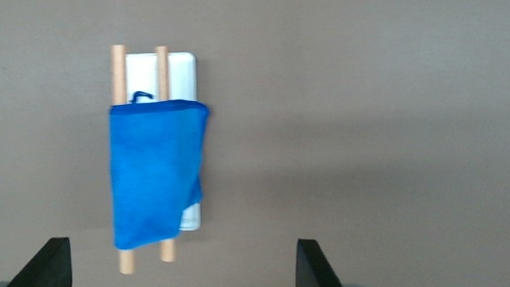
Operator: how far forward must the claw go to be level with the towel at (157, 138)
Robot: 9.6 in
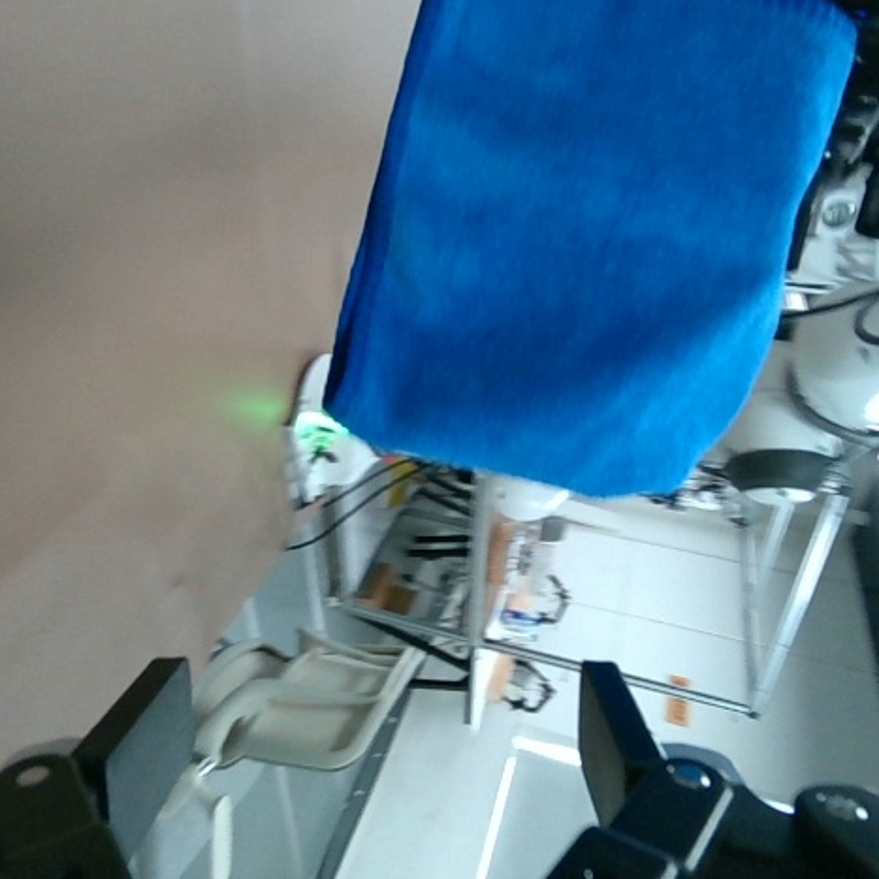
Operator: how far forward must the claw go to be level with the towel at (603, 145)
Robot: 1.9 in
